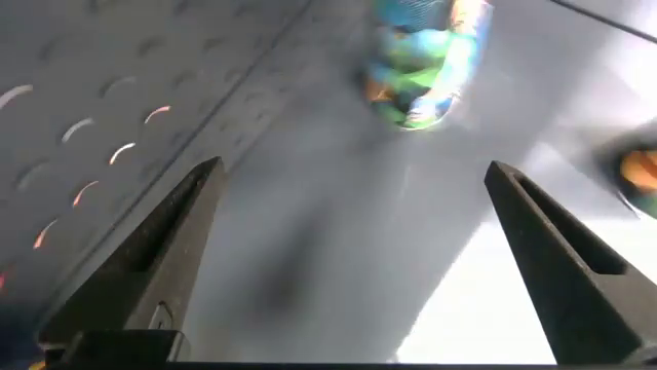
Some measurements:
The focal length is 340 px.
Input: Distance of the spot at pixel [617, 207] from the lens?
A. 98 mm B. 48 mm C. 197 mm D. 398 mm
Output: C. 197 mm
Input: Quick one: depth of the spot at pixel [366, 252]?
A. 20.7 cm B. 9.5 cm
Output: A. 20.7 cm
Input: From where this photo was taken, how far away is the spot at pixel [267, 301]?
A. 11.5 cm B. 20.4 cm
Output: B. 20.4 cm
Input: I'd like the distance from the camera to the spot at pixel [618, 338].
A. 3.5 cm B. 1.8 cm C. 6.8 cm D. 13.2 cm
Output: C. 6.8 cm
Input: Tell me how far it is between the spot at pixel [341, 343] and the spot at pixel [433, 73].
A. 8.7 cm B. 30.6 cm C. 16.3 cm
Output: C. 16.3 cm
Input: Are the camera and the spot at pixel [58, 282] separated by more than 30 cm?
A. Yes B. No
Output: B. No
